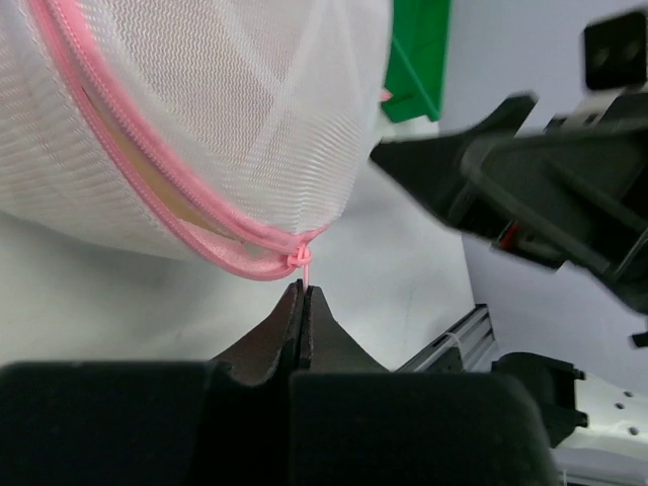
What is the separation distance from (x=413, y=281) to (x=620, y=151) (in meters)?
0.36

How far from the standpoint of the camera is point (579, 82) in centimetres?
59.4

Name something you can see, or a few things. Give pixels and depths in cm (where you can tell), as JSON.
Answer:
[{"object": "bag", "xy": [203, 111], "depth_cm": 10.0}, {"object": "peach-beige band", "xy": [167, 197]}]

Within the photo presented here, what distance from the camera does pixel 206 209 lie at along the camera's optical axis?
0.338ft

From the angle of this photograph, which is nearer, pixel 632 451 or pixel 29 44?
pixel 29 44

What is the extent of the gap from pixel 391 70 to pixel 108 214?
0.43m

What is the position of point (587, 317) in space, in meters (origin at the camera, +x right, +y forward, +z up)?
(0.422, 0.624, -0.114)

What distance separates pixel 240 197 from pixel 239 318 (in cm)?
18.2

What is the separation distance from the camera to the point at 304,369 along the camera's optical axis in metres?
0.08

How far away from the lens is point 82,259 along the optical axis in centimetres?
20.4

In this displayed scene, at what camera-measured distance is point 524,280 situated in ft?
2.23

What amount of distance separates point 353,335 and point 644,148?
0.28m

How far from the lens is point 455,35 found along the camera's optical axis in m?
0.70

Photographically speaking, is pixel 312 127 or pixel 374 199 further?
pixel 374 199

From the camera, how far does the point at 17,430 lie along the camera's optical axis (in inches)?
1.20

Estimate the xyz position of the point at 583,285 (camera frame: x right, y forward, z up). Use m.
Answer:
(0.415, 0.623, -0.063)

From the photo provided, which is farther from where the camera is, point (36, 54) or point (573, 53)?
point (573, 53)

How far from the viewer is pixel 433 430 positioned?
0.03 metres
